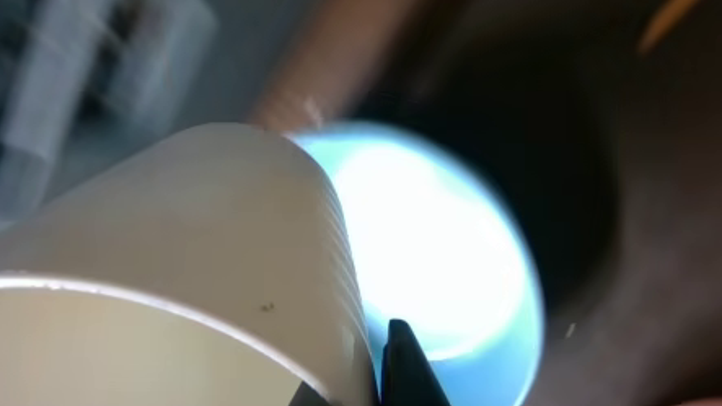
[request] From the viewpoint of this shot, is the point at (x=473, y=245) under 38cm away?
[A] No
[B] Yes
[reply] B
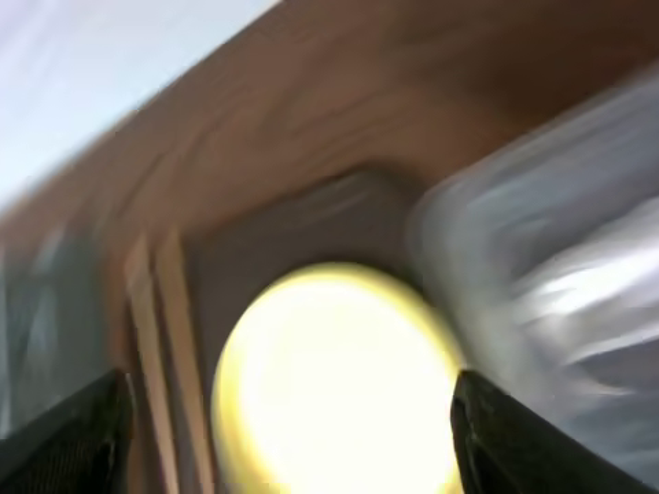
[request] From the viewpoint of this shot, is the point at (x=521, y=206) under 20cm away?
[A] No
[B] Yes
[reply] A
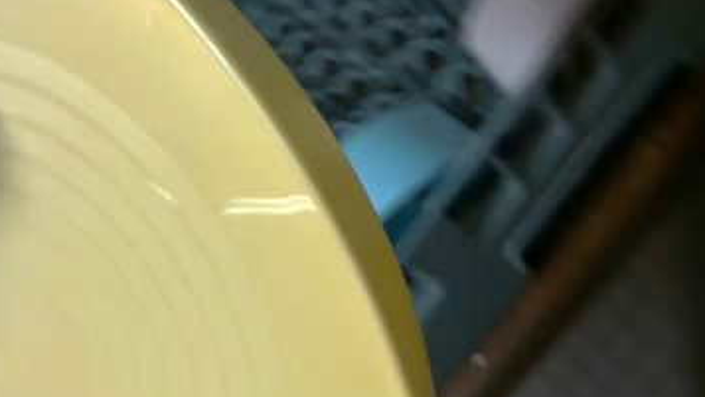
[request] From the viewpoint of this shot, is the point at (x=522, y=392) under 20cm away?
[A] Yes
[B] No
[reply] B
